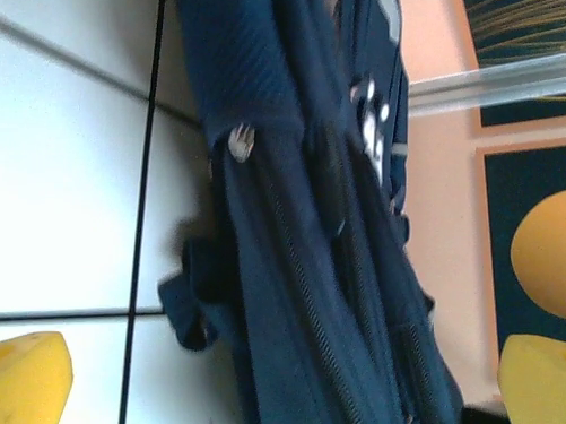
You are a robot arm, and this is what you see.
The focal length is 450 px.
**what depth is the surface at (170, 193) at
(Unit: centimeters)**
Approximately 22.1 centimeters.

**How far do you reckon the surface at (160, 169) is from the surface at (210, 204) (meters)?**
Approximately 0.041 meters.

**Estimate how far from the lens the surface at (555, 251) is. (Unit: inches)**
Approximately 23.9 inches.

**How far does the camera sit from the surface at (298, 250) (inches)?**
Approximately 6.4 inches.

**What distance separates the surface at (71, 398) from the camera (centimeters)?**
Approximately 17.1 centimeters.

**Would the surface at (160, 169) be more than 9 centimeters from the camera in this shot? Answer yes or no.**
Yes.

